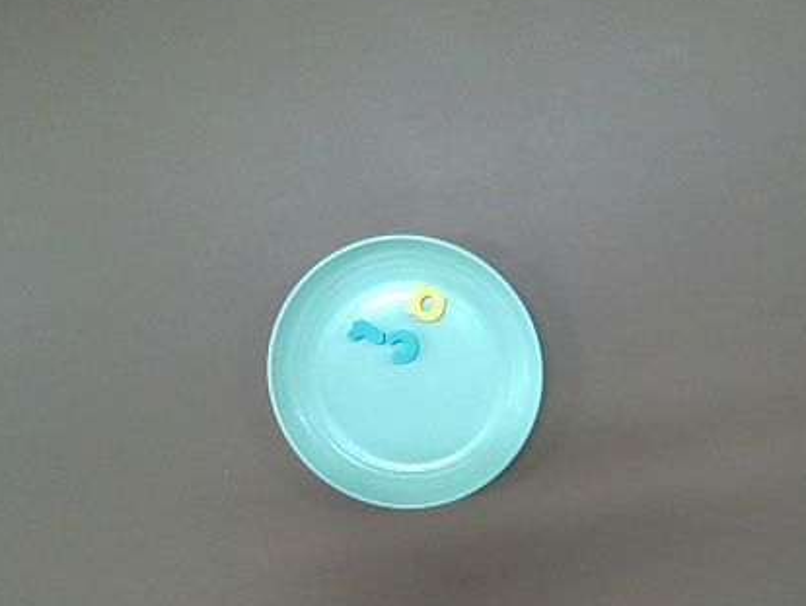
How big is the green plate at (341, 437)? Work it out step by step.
Actual size ≈ 19.9 cm
Edges: (267, 371), (544, 371)
Size in pixels = 544 − 267 = 277 px
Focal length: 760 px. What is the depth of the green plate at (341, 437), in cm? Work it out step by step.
Depth = focal length × actual size ÷ size in pixels = 760 × 19.9 ÷ 277 = 54.6 cm
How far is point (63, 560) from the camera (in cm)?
59.4
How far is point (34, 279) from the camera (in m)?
0.557
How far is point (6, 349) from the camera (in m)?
0.566
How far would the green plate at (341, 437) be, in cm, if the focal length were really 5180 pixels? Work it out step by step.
Depth = focal length × actual size ÷ size in pixels = 5180 × 19.9 ÷ 277 = 372.1 cm
